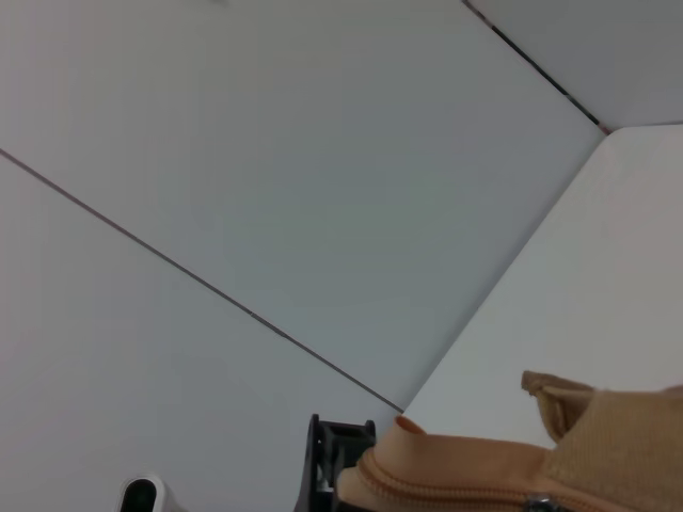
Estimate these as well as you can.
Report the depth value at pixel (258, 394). Roughly 0.725 m.
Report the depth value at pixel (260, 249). Roughly 0.698 m.
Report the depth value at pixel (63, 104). Roughly 0.635 m.
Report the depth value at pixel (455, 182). Roughly 0.729 m.
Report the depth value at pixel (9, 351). Roughly 0.660 m.
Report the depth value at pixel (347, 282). Roughly 0.725 m.
